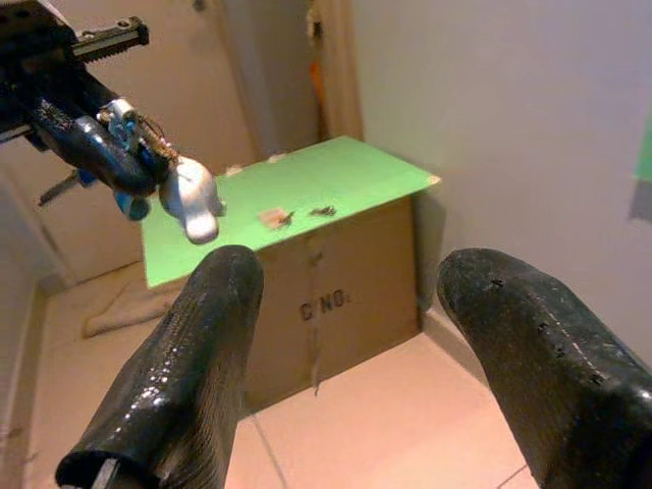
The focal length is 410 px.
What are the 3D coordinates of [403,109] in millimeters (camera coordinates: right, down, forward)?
(167, -282, 890)

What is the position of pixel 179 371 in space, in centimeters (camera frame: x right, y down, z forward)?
(-2.2, 1.9, 6.1)

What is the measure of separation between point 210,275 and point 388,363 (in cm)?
102.8

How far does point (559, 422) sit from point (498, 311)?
0.069 ft

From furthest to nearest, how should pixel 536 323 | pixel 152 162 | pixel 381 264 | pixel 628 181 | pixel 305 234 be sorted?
1. pixel 381 264
2. pixel 305 234
3. pixel 628 181
4. pixel 152 162
5. pixel 536 323

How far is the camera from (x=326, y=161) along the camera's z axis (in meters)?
1.000

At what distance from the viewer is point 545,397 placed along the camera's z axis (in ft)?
0.218

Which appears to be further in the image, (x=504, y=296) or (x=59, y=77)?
(x=59, y=77)

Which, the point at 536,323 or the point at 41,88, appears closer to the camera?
the point at 536,323

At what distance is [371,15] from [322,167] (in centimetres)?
33.8

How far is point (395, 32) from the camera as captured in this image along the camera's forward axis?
0.830 meters

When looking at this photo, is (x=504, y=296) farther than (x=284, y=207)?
No

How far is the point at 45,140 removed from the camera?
18.4 centimetres

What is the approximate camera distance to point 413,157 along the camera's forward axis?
0.920m

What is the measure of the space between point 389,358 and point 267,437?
0.353 meters

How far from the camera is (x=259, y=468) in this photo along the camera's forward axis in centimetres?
88.7

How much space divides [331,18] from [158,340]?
137.8 centimetres

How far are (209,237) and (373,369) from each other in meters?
0.922

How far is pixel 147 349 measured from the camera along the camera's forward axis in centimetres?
6.4

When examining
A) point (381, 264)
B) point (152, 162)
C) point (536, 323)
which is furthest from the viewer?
point (381, 264)

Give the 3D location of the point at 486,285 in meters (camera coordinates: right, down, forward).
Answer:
(0.033, 0.009, 0.084)

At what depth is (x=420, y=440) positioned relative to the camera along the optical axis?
869 mm

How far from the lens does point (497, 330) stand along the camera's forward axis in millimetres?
79
